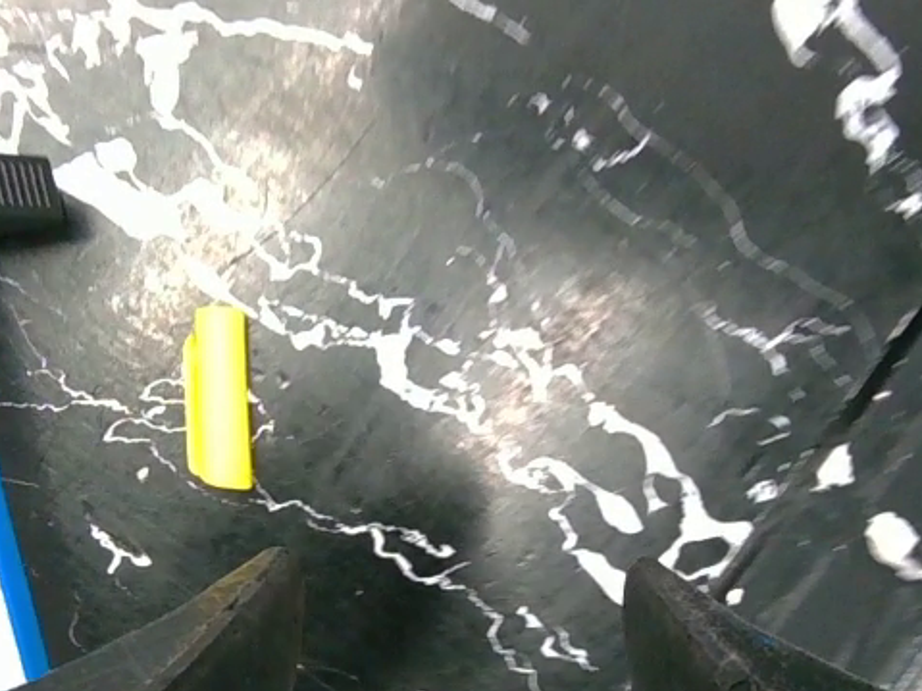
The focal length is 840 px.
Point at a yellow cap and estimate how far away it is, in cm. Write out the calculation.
Location: (218, 345)
Endpoints: (212, 306), (221, 487)
Apparent size = sqrt((221 - 212)^2 + (487 - 306)^2) = 181 px
Physical size ≈ 4.2 cm
Depth = focal length * physical size / apparent size = 840 * 4.2 / 181 = 19.5 cm
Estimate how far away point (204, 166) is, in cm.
19.4
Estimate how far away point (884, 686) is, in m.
0.246
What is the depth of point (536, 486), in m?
0.218
